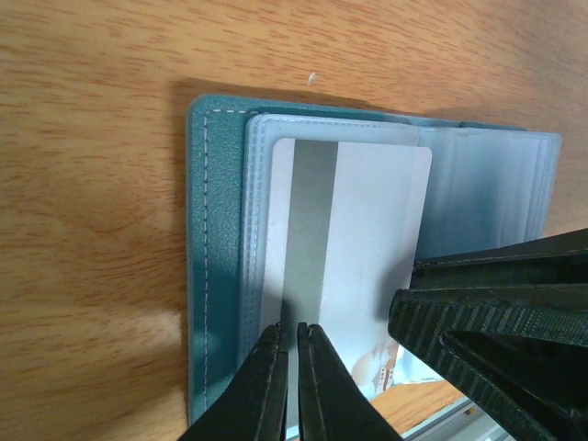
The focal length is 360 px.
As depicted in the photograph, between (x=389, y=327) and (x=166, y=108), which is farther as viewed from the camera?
(x=389, y=327)

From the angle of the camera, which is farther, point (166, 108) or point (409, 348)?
point (409, 348)

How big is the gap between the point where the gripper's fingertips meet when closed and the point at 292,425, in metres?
0.033

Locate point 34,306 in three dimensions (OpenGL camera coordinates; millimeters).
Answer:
(-51, -18, -70)

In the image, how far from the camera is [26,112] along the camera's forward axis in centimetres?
6.3

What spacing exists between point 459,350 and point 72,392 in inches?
3.96

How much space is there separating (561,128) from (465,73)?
0.096m

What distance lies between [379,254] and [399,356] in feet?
0.148

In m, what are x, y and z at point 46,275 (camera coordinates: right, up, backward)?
(-0.048, -0.011, -0.070)

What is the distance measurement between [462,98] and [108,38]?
0.120 meters

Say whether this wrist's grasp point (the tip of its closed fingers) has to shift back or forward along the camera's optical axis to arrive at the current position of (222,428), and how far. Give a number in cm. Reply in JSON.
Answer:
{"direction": "back", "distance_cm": 4.4}

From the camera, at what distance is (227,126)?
78mm

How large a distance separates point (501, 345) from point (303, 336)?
6.9cm

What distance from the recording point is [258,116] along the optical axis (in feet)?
0.262

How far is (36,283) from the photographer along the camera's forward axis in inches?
2.75

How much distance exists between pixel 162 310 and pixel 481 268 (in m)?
0.097

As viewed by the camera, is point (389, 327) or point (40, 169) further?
point (389, 327)

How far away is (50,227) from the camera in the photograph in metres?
0.069

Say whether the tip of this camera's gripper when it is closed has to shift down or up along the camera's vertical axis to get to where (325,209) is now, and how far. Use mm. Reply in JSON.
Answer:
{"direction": "up", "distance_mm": 36}

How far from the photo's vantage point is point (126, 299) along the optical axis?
80 mm

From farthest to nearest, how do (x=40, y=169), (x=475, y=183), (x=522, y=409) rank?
1. (x=475, y=183)
2. (x=522, y=409)
3. (x=40, y=169)

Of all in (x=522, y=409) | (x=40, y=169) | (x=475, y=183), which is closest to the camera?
(x=40, y=169)

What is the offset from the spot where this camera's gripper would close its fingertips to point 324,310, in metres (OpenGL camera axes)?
(0.009, 0.007, -0.008)

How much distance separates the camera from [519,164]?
138 millimetres

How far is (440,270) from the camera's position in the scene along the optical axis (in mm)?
120

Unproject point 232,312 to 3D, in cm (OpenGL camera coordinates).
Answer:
(-1.5, -2.4, -9.0)

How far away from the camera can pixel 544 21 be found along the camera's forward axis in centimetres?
15.6
